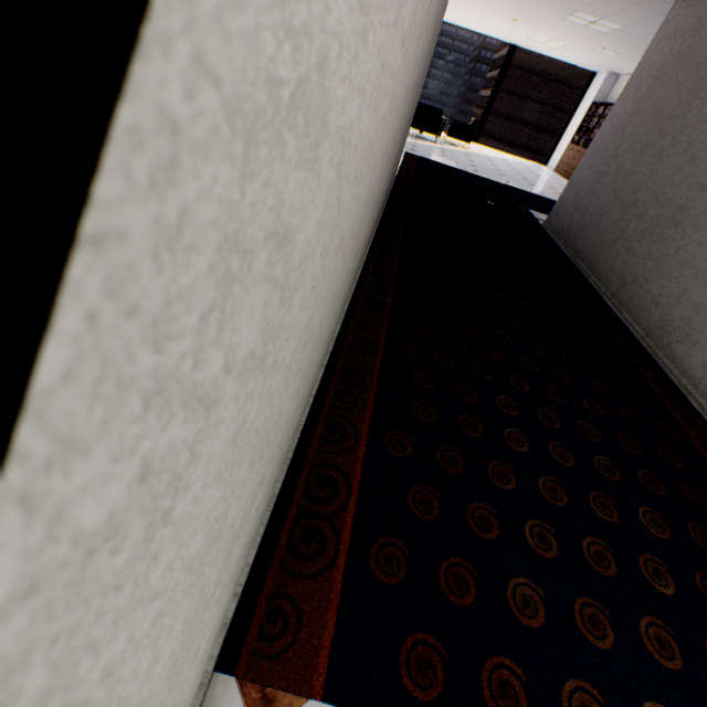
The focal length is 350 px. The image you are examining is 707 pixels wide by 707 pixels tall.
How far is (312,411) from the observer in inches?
55.9

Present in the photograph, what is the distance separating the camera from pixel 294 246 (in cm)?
36

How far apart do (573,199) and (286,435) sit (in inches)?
206

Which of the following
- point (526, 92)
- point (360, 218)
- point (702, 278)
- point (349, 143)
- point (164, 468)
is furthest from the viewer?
point (526, 92)

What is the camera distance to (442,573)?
107 centimetres

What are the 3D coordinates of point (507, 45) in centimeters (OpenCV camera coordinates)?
(2646, -5282, 6069)

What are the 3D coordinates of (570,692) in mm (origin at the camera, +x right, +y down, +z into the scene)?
(567, 884, 923)

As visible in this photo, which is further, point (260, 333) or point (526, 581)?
point (526, 581)

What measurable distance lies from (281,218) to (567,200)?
224 inches

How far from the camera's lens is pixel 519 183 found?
8203mm

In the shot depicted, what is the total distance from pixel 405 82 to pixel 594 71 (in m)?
16.0

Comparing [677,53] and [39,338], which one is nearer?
[39,338]

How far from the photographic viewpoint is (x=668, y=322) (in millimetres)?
2627

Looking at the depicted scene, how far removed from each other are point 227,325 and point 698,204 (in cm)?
382

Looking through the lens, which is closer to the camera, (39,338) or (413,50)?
(39,338)

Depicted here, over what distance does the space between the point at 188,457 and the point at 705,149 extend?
4.20m

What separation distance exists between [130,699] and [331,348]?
145cm

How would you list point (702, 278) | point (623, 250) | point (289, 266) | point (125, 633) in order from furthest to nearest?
1. point (623, 250)
2. point (702, 278)
3. point (289, 266)
4. point (125, 633)

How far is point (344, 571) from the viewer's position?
1.00 meters

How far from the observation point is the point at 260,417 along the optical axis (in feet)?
1.52

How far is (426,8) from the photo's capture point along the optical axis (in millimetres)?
1108

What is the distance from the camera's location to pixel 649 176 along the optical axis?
3.33m

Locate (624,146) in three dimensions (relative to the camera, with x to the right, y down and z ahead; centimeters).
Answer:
(295, -226, 385)
